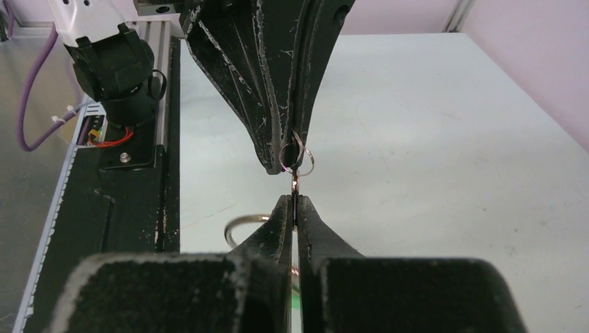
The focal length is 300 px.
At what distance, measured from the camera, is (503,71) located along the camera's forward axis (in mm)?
674

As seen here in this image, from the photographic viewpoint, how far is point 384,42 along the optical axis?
2.289 feet

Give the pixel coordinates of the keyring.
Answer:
(239, 223)

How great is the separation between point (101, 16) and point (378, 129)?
0.419 meters

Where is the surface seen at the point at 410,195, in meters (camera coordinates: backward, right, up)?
(-0.439, 0.168, -0.041)

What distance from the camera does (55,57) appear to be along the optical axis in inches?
21.55

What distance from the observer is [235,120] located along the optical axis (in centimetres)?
49.6

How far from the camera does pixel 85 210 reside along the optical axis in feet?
1.210

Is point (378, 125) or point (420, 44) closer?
point (378, 125)

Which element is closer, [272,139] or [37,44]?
[272,139]

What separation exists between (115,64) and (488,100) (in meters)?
0.656

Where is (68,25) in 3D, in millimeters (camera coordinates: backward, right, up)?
(-317, -245, 153)

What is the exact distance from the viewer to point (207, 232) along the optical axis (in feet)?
1.225

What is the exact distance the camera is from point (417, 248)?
15.29 inches

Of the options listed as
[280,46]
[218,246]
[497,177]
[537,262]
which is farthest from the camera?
[497,177]

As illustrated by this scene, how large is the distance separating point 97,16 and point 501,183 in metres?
0.599

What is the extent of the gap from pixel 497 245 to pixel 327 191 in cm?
24.2

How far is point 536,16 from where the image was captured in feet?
1.989
